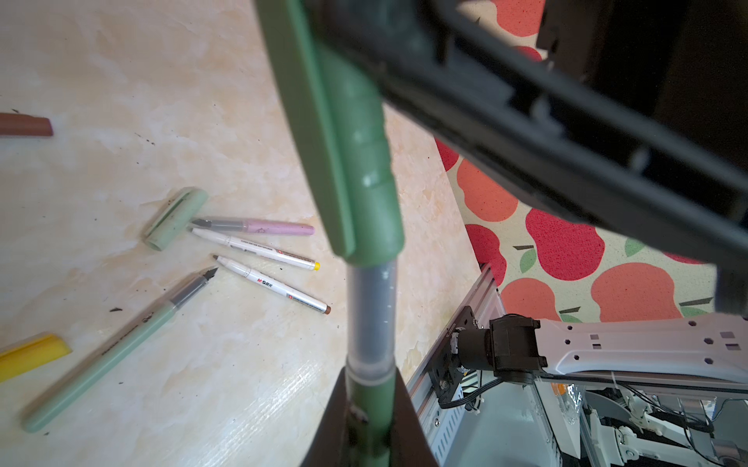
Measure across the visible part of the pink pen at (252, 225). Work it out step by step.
Physical size ≈ 12.1 cm
Edges: (192, 222), (314, 230)
Size in pixels = √((314 - 192)² + (230 - 222)²) = 122 px
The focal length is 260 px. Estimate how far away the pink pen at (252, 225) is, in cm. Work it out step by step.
Distance = focal length × physical size / size in pixels = 260 × 12.1 / 122 = 25.8 cm
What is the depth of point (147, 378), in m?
0.183
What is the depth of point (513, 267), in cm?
69.1
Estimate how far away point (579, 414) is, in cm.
80.5
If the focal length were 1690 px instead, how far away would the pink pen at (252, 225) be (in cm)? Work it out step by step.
Distance = focal length × physical size / size in pixels = 1690 × 12.1 / 122 = 167.6 cm
